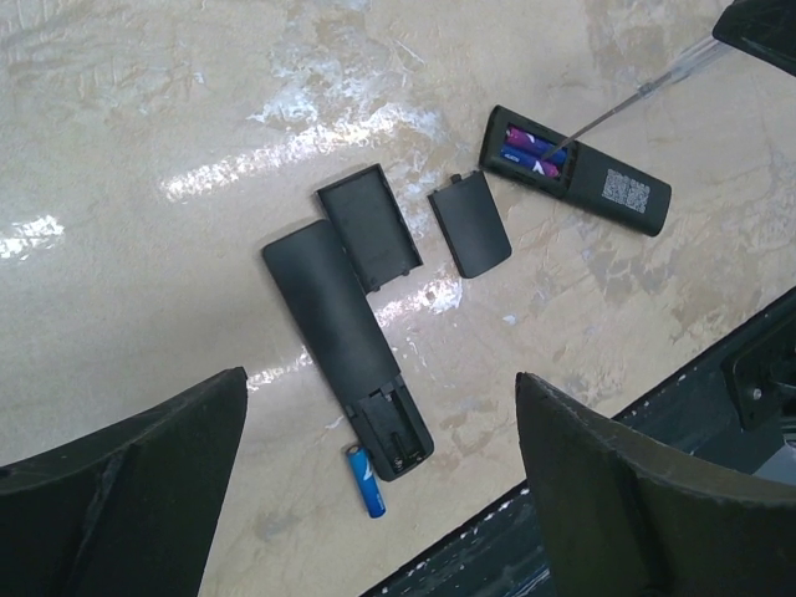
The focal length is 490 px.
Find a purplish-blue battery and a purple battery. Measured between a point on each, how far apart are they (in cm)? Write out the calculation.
Purplish-blue battery: pixel (357, 459), depth ~ 26.8 cm
Purple battery: pixel (513, 154), depth ~ 29.1 cm
Difference in the image plane ~ 19.8 cm
Depth difference = 29.1 - 26.8 = 2.3 cm
Distance = sqrt(difference in the image plane**2 + depth difference**2) = sqrt(19.8**2 + 2.3**2) = 19.9 cm
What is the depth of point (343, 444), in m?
0.272
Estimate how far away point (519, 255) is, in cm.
31.1
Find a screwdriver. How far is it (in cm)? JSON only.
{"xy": [698, 61], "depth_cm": 36.3}
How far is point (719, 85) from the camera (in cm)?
37.6
